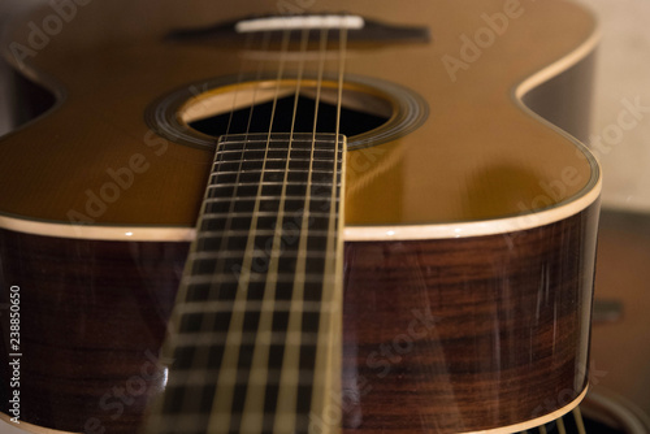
Q: depth check: the fret wire @ x=255, y=307 vs the sound hole @ x=264, y=100, which is farther
A: That's the sound hole.
Q: How long is the fret wire @ x=255, y=307 physically?
A: Roughly 5.5 cm at its longest.
Q: Length of the straight line joining the fret wire @ x=255, y=307 and the sound hole @ x=264, y=100?
A: Close to 21.2 cm.
